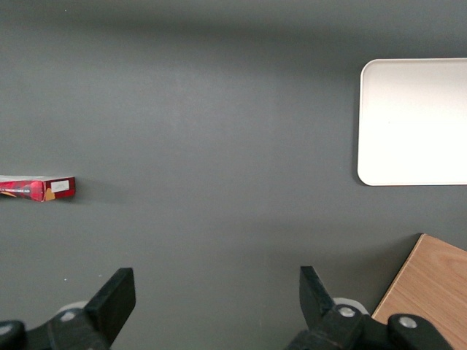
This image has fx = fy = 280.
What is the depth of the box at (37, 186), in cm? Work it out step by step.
Actual span: about 4.8 cm
Endpoints: (37, 176), (37, 200)
Apparent span = 200 - 176 = 24 px
Depth = focal length * actual span / apparent span = 280 * 4.8 / 24 = 56.0 cm
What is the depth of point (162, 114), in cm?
60.6
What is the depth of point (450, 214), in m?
0.624
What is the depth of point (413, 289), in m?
0.579
